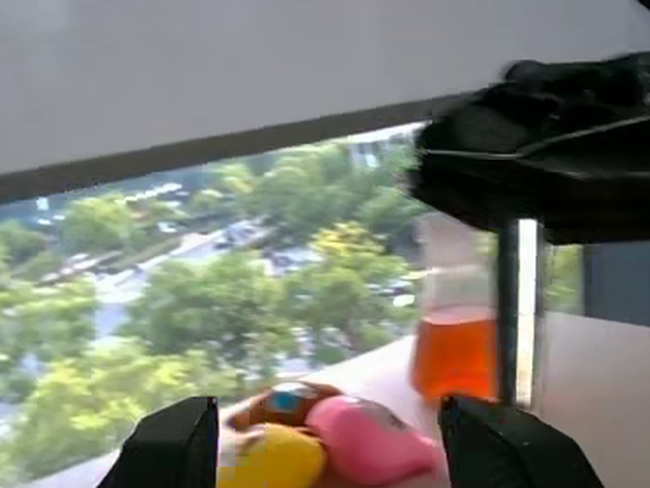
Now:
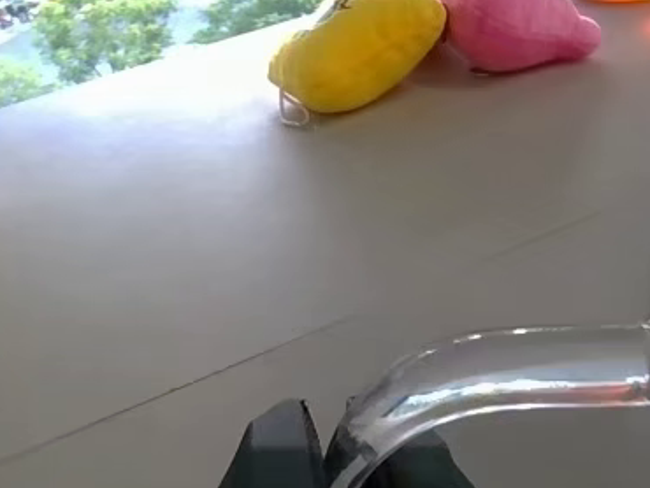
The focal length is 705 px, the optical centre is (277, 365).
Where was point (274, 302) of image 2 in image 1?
out of view
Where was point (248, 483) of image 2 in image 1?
on the gripper
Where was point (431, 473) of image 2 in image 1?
on the gripper
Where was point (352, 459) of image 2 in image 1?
on the gripper
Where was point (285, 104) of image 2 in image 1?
out of view
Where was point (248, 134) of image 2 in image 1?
out of view
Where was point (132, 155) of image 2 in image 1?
out of view
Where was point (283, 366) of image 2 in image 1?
out of view
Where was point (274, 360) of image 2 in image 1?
out of view
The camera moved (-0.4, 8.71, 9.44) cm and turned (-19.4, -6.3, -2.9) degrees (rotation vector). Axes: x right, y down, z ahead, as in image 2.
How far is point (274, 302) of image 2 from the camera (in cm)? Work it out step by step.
Match in image 1: out of view, so can't triangulate
Depth: about 24.6 cm
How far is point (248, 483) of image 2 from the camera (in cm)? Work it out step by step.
Match in image 1: it moves with the camera, so can't triangulate
Depth: about 7.5 cm
